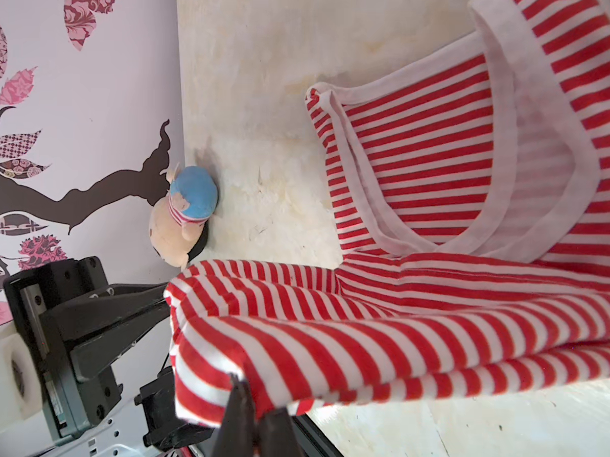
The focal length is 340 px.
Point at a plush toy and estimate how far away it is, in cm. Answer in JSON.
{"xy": [179, 215], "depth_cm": 54.3}
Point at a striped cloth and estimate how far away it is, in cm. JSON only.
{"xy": [522, 272], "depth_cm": 18.0}
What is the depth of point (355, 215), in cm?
28.2
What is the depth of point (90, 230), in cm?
69.4
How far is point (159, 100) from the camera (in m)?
0.72
